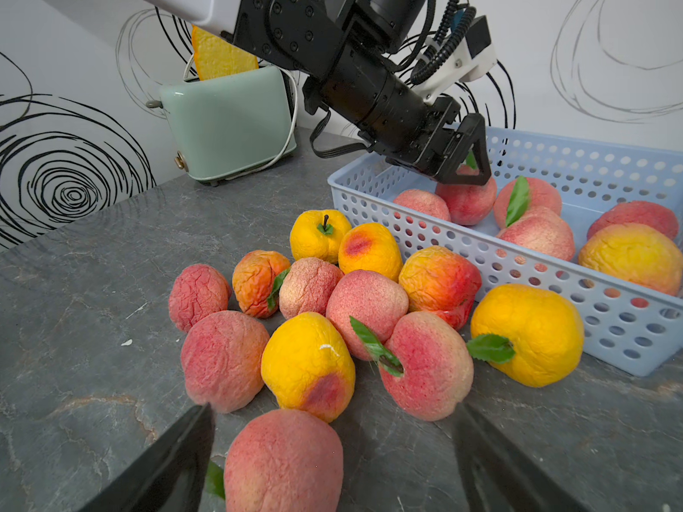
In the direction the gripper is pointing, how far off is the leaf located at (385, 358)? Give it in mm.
90 millimetres
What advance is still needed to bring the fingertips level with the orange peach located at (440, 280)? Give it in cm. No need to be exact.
14 centimetres
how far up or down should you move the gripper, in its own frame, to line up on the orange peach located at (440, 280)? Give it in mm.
Down by 38 millimetres
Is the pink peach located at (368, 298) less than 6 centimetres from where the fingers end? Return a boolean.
False
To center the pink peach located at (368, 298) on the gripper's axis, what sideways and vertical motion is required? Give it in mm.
Right by 26 millimetres, down by 42 millimetres
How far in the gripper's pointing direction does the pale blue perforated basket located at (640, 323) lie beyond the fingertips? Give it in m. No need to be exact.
0.10 metres
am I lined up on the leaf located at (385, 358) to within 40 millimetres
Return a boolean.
False
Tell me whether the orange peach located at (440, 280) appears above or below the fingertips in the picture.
Above
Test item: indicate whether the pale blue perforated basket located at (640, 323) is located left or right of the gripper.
Right
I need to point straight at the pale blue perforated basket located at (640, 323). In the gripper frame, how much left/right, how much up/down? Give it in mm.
Right by 215 millimetres, down by 44 millimetres
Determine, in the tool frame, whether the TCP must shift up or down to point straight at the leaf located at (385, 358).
Down
